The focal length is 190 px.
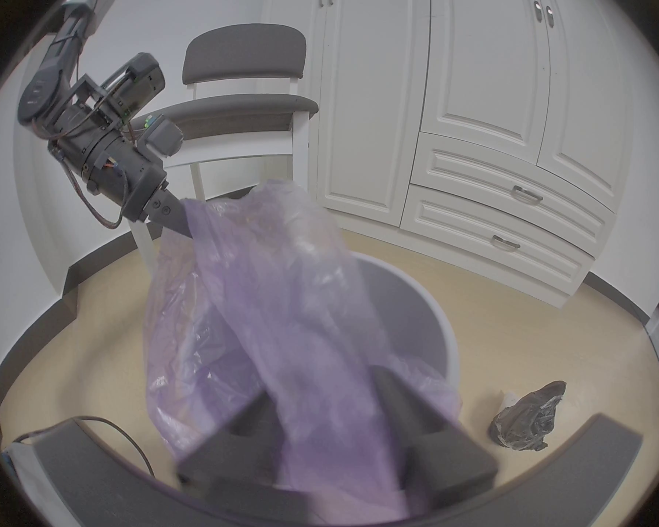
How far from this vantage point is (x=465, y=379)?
0.31 meters

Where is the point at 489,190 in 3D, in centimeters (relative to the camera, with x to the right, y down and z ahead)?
(51.4, -24.0, 48.2)

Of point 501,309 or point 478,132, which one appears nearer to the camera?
point 478,132

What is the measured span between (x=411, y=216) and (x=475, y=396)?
60.9cm

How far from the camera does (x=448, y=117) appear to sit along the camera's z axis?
450 mm

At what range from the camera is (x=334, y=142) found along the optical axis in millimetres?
697

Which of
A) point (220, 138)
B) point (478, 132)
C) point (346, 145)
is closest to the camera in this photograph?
point (220, 138)

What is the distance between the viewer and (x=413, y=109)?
49.4 cm

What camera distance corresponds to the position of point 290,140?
0.906 ft

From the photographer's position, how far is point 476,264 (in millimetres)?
623

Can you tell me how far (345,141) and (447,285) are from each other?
654 millimetres

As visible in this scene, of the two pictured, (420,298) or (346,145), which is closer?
(420,298)

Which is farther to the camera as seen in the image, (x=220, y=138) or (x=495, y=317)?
(x=495, y=317)

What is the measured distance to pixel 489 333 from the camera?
1.328 ft

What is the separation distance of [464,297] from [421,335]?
497 millimetres

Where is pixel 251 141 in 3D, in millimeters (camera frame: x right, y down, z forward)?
(-125, -194, 262)

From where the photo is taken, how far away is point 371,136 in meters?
0.62

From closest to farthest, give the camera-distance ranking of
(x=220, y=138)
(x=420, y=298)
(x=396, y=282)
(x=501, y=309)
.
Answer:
(x=420, y=298) < (x=396, y=282) < (x=220, y=138) < (x=501, y=309)

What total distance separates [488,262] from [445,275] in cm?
19.0

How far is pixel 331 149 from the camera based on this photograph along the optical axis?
28.30 inches

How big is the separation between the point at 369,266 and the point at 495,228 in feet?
2.01

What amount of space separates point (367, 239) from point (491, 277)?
53.9 cm

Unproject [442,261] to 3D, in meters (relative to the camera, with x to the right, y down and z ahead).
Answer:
(0.456, -0.010, 0.698)
